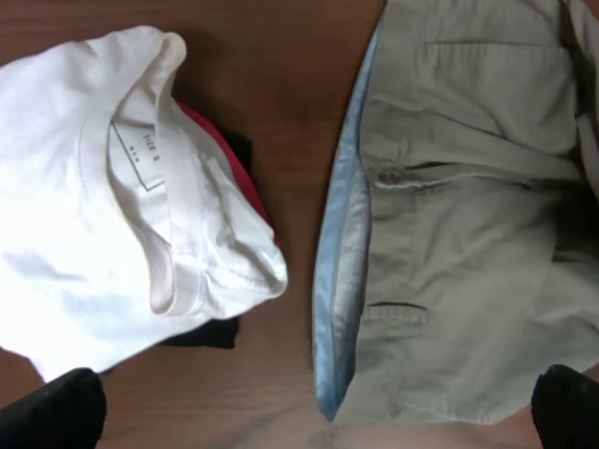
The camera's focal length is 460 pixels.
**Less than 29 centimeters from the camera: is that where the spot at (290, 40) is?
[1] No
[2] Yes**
1

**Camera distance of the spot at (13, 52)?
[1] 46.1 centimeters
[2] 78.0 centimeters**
1

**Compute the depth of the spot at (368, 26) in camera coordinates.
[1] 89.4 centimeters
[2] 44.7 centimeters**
2

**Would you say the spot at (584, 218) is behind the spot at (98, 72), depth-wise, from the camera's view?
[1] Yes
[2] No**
1

